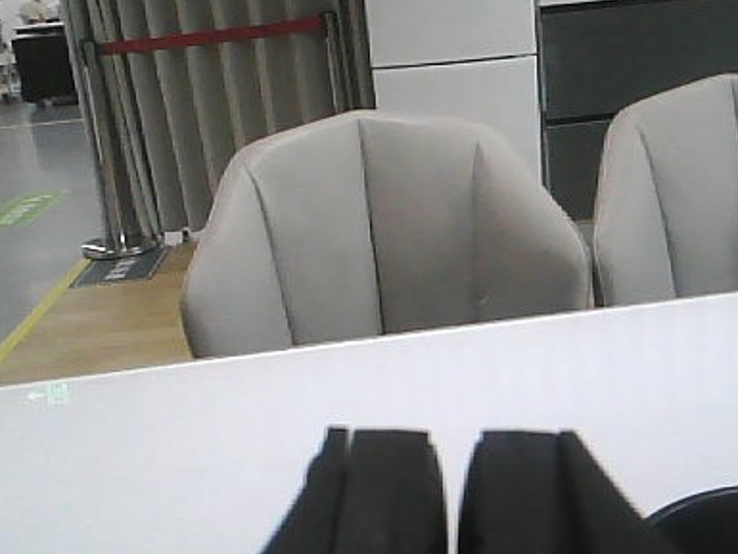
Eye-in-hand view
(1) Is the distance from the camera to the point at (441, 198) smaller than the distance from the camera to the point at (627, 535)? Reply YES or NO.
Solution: NO
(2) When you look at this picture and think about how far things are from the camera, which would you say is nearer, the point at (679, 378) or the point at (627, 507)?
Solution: Looks like the point at (627, 507).
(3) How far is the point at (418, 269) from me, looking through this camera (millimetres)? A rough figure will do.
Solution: Estimated at 1211 mm.
